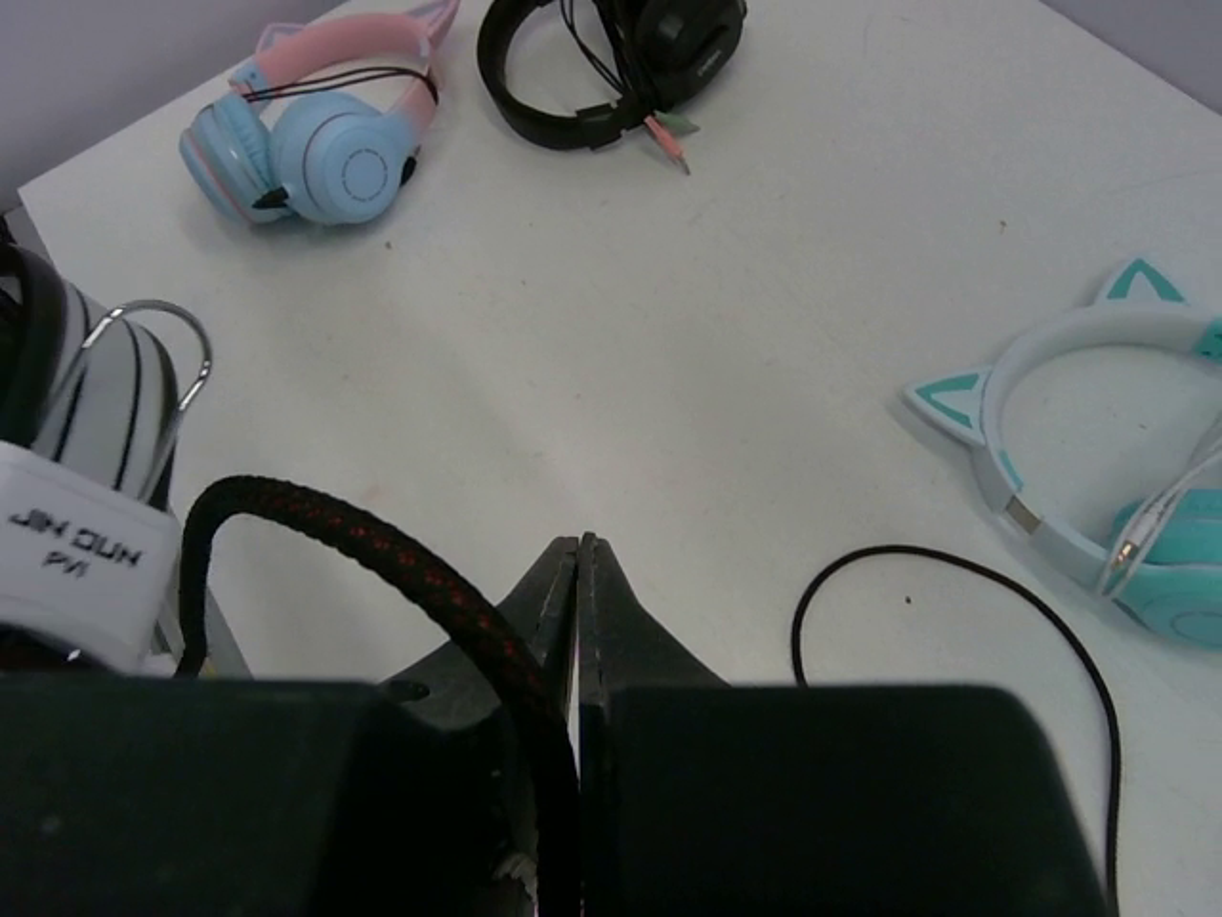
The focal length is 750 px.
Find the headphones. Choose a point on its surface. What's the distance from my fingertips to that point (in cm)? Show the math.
Where the fingertips would meet: at (580, 553), depth ≈ 14.9 cm
Headphones: at (333, 163), depth ≈ 46.7 cm
Ahead = object depth - fingertip depth = 46.7 - 14.9 = 31.8 cm
Right of the fingertips ≈ -16.9 cm
Down from the fingertips ≈ -20.9 cm
Straight-line distance = √(ahead² + right² + down²) = √(31.8² + (-16.9)² + (-20.9)²) = 41.6 cm
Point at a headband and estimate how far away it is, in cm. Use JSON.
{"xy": [1138, 310], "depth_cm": 41.1}
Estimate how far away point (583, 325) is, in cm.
48.0
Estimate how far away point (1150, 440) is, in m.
0.412
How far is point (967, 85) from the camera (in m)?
0.520
